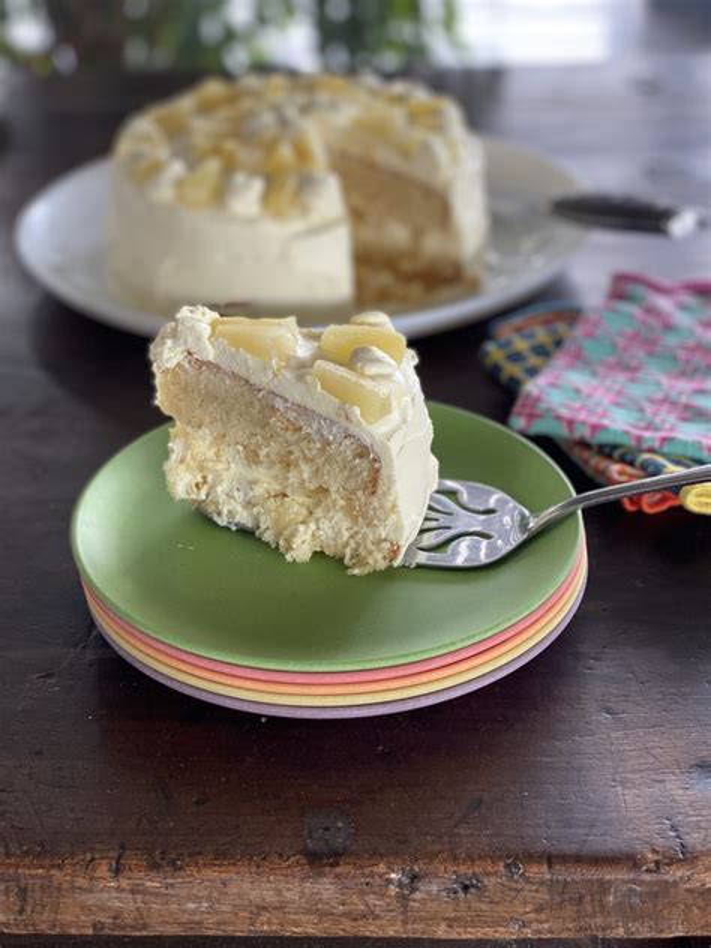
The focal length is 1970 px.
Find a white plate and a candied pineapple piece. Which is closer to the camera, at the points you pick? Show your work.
White plate: pixel (506, 278), depth ≈ 109.4 cm
Candied pineapple piece: pixel (360, 339), depth ≈ 82.5 cm
Comparison: 82.5 < 109.4
Closer: candied pineapple piece
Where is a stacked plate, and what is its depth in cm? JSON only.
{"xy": [315, 603], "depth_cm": 79.7}
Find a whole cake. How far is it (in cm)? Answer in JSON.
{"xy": [294, 194], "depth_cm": 105.8}
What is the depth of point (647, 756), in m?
0.77
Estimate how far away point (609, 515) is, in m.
0.89
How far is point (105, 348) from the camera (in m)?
1.05
